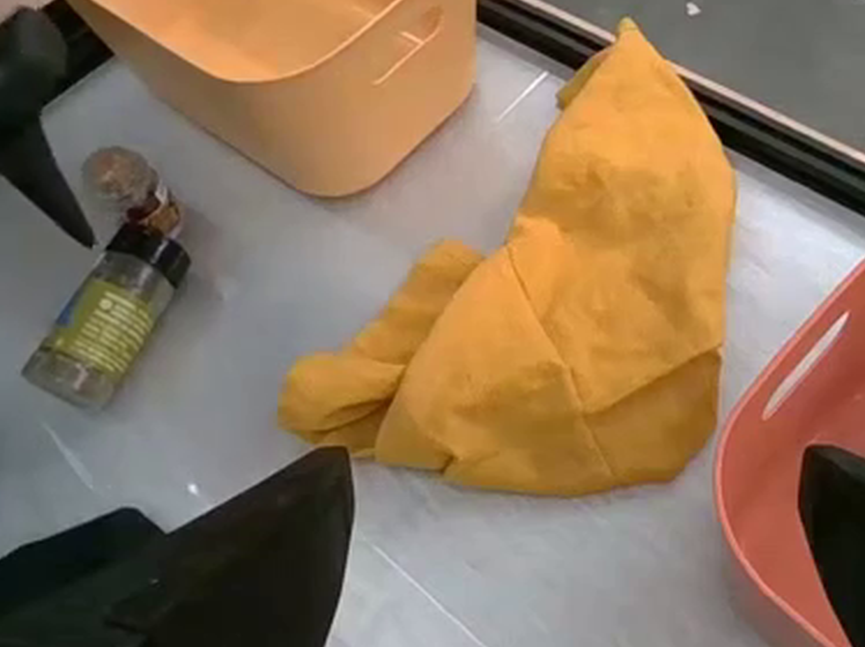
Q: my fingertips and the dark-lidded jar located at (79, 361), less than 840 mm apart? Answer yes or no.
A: Yes.
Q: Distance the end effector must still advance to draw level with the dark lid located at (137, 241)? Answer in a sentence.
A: Measured along the approach axis, the fingertips are short of the dark lid located at (137, 241) by 337 mm.
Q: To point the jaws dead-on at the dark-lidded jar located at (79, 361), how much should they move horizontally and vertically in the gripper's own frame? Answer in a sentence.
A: To center the dark-lidded jar located at (79, 361) on the tool axis, the gripper moves 248 mm left and 94 mm down.
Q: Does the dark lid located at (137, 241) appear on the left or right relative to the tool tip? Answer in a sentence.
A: In the photo, the dark lid located at (137, 241) is found to the left of the gripper.
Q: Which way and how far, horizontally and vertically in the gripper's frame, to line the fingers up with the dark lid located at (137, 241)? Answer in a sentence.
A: The in-plane displacement from the gripper axis to the dark lid located at (137, 241) amounts to 232 mm left and 40 mm down.
